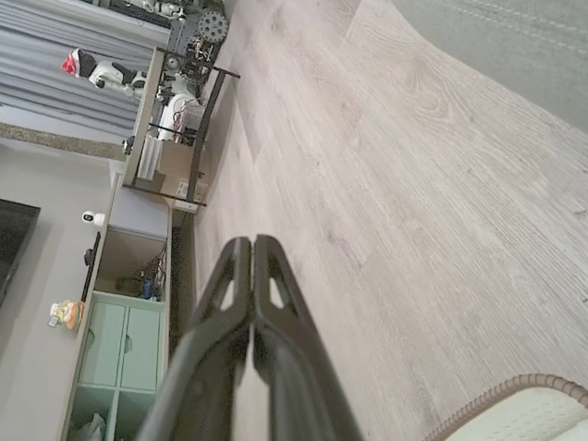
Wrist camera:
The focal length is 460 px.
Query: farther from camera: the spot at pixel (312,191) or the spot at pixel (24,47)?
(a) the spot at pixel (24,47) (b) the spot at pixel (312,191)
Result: a
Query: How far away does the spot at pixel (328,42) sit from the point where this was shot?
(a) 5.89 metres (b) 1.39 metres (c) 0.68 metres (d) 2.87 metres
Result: b
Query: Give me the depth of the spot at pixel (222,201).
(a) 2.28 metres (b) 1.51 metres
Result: a
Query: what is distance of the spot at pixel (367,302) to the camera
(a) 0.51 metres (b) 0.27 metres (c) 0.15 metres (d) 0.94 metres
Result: d
